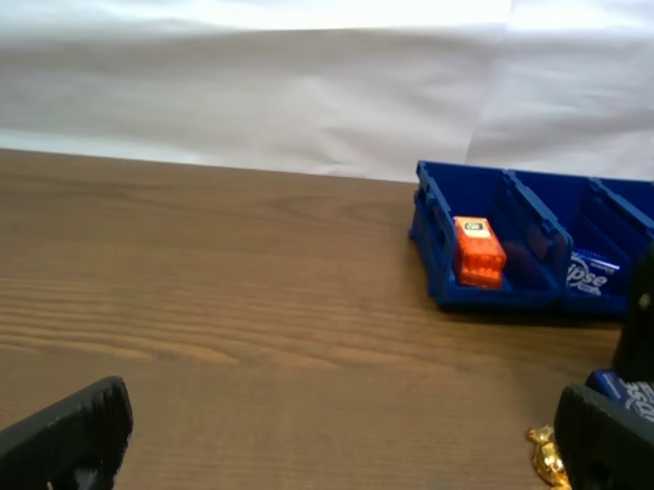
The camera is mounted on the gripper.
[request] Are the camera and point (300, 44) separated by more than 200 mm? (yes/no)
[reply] Yes
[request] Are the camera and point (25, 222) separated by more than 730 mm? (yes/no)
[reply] No
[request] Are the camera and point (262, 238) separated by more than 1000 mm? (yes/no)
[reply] No
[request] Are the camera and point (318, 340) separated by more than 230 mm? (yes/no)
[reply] Yes
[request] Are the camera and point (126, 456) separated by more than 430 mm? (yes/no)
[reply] No
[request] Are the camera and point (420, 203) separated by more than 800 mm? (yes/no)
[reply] No
